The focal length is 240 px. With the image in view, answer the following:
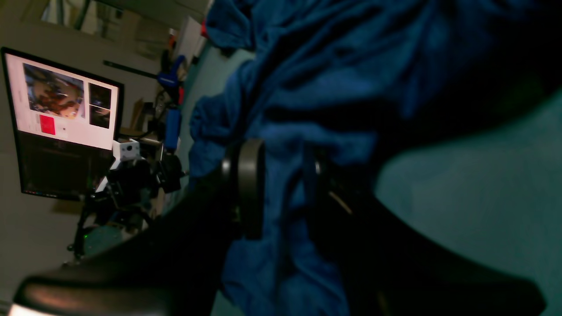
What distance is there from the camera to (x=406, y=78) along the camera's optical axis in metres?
0.111

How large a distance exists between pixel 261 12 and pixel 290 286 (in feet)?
0.851

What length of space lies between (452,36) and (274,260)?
154mm

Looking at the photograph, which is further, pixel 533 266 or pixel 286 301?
pixel 286 301

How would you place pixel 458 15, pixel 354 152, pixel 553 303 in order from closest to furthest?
1. pixel 553 303
2. pixel 458 15
3. pixel 354 152

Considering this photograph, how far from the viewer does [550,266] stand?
0.069 metres

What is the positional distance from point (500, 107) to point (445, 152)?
0.023m

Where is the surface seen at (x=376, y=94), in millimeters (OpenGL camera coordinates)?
(48, 32, -122)

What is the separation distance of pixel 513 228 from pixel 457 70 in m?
0.060

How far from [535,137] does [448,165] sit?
0.027 meters

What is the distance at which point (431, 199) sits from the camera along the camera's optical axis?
99 millimetres

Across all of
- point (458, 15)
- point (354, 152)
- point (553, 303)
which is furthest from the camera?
point (354, 152)

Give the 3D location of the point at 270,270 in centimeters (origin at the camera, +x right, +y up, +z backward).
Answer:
(-0.8, -7.7, -16.4)

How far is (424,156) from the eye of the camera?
0.104 m

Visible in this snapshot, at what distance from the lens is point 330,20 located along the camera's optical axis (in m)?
0.164

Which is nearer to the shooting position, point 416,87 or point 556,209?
point 556,209

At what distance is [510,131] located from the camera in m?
0.082

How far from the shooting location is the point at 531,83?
7.9cm

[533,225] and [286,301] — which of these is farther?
[286,301]

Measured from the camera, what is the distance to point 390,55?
0.398 ft

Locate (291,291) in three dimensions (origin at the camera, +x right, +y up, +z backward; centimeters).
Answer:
(0.6, -8.1, -14.7)

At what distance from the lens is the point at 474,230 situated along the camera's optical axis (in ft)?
0.279

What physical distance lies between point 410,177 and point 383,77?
2.01 inches
